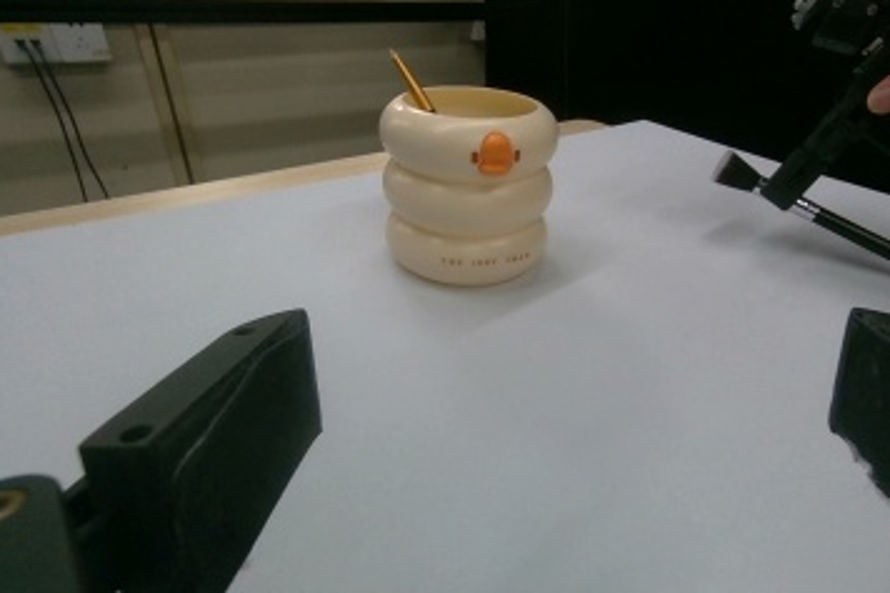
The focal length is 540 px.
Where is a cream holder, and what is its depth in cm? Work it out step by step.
Position in the image: (471, 186)
Endpoints: (383, 186), (551, 186)
Apparent span = 551 - 383 = 168 px
Real span ≈ 9.6 cm
Distance = focal length × real span / apparent span = 540 × 9.6 / 168 = 30.9 cm
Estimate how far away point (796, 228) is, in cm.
43.6
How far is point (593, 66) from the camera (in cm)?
143.3
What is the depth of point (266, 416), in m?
0.072
